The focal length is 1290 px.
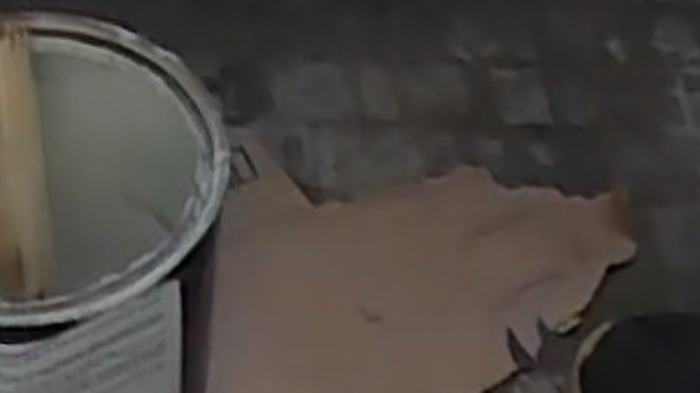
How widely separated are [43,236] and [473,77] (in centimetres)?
40.1

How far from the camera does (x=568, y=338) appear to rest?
744 mm

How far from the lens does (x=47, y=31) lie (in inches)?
22.16

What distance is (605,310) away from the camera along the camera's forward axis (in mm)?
738

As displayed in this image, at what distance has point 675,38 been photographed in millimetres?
965

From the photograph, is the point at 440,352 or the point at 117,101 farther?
the point at 440,352

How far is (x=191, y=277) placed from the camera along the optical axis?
512 mm

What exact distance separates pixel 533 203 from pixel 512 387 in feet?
0.448

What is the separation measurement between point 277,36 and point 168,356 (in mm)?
430

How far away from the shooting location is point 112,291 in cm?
47.8

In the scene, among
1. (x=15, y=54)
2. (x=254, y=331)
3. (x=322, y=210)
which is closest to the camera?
(x=15, y=54)

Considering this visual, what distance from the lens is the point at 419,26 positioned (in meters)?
0.936

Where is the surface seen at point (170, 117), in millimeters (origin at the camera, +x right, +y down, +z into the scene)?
(-82, -36, 589)

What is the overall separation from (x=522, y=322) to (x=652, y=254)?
0.326 feet

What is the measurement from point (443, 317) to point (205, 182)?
0.269 metres

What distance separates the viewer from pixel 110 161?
0.635m

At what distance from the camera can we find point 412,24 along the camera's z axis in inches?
36.96

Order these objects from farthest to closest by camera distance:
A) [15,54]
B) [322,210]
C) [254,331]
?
[322,210]
[254,331]
[15,54]

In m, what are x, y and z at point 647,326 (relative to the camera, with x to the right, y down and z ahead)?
(0.162, 0.071, 0.716)

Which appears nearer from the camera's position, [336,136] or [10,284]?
[10,284]

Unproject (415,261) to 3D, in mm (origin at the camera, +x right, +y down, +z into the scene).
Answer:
(38, 39, 770)

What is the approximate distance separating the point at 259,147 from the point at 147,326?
1.052ft
